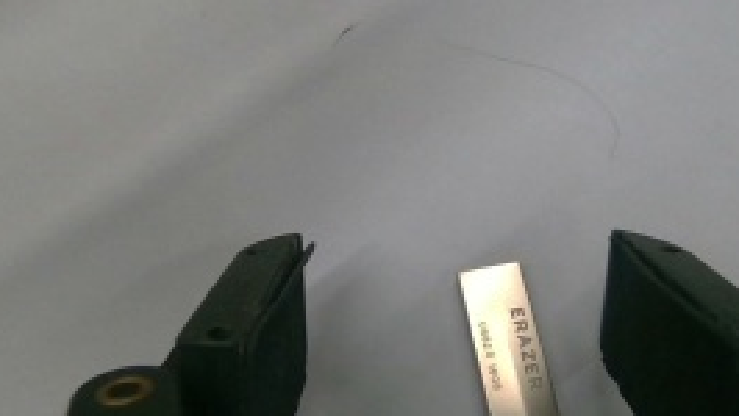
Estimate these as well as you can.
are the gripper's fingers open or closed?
they're open
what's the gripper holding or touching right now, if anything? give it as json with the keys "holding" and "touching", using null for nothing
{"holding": null, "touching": null}
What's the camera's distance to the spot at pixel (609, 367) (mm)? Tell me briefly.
Looks like 106 millimeters.
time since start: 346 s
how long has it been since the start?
346 s
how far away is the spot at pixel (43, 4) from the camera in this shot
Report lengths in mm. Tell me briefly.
146 millimeters, roughly.
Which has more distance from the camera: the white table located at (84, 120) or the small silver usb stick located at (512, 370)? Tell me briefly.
The white table is deeper.
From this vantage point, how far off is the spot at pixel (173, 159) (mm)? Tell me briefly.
129 millimeters from the camera.
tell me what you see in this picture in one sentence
a small silver stick with "erazer" printed on it lies on a plain pale grey surface, with two black gripper fingers on either side of the view.
